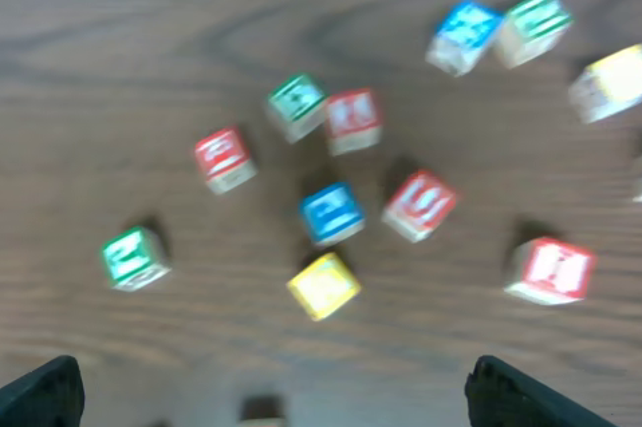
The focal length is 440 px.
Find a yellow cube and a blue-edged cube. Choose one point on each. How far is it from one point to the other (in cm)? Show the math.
Yellow cube: at (323, 287), depth ≈ 26.9 cm
Blue-edged cube: at (331, 213), depth ≈ 27.8 cm
Gap in the image plane ≈ 4.6 cm
Depth gap = 27.8 - 26.9 = 0.9 cm
Total distance = √(gap in the image plane² + depth gap²) = √(4.6² + 0.9²) = 4.7 cm
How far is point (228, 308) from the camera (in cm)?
30.3
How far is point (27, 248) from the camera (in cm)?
33.5
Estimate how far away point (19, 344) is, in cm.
31.8
